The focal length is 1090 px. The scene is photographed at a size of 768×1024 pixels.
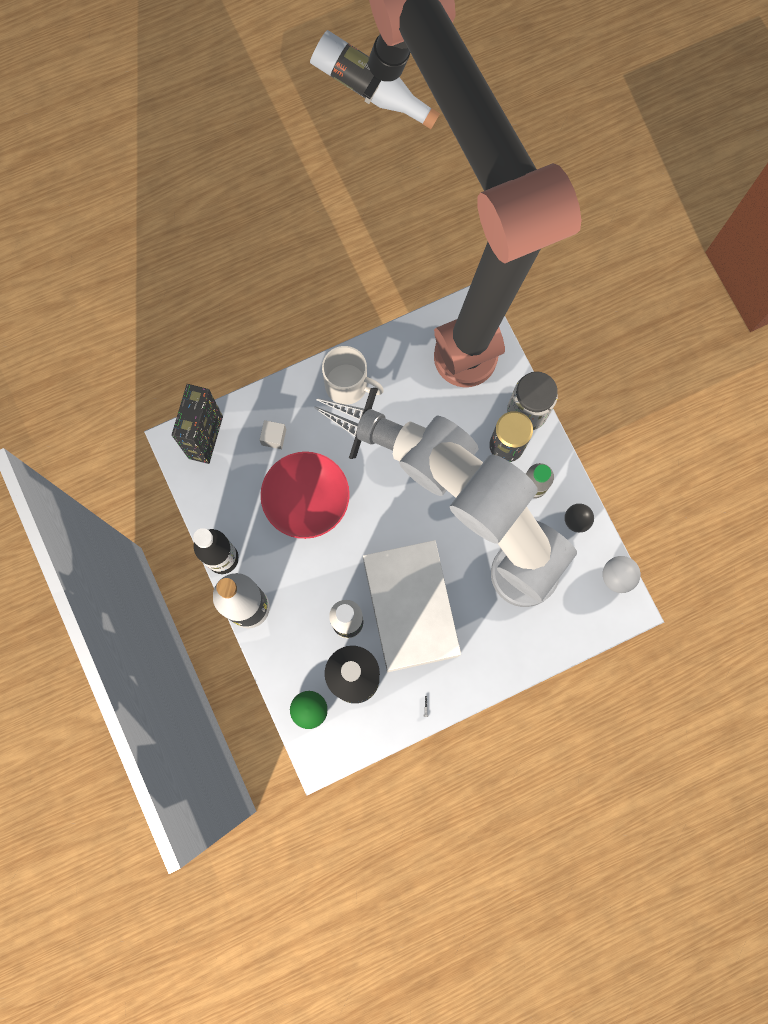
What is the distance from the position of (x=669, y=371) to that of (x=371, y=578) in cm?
146.3

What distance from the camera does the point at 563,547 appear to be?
1797mm

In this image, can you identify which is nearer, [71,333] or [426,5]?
[426,5]

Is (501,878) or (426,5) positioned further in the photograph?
(501,878)

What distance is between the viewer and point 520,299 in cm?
305.4

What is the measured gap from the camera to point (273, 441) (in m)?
2.00

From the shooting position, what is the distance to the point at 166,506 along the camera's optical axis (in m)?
2.94

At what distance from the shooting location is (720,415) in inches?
117.86

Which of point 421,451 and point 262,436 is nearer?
point 421,451

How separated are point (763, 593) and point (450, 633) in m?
1.35

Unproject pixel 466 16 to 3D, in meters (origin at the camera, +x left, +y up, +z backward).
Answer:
(-0.244, 1.465, -3.220)

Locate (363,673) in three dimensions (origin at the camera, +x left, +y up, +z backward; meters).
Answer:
(0.032, -0.250, -1.684)

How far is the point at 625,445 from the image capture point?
2976mm

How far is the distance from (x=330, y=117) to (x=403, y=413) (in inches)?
58.02

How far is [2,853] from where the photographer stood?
9.079 ft

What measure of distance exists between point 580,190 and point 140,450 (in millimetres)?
1446

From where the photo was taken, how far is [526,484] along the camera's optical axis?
163.6 cm
